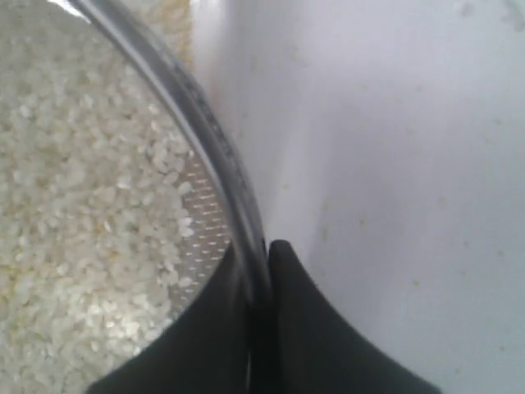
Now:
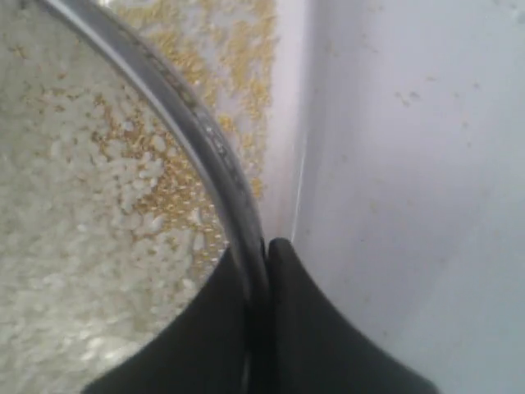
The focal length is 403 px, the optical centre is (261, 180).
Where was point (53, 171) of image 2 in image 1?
out of view
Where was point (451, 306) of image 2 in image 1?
[446, 316]
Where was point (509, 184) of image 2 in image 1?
[485, 170]
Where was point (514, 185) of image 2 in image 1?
[491, 171]
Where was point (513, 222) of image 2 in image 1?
[498, 212]
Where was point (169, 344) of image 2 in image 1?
on the gripper
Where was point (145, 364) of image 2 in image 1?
on the gripper
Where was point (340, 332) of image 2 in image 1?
on the gripper
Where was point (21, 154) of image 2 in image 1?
out of view
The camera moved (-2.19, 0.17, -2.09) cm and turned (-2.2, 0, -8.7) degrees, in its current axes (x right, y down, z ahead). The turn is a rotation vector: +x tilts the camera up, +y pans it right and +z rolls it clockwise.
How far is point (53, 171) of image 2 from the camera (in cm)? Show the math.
Match in image 1: out of view, so can't triangulate
Estimated depth: about 13.7 cm
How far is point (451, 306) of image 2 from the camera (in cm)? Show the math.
Match in image 1: (446, 316)
Lens distortion: small
Without the rotation = (446, 316) rotated by (2.2, 0, 8.7) degrees = (422, 325)
Parallax in x = 422 - 451 = -29 px
Pixels from centre = 422 - 261 = 161 px
Depth = (focal length * move right - pixels from centre * move ahead) / parallax = (403 * (-2.19) - 161 * (-2.09)) / (-29) = (-882.57 - (-336.49)) / (-29) = -546.08 / (-29) = 18.8 cm
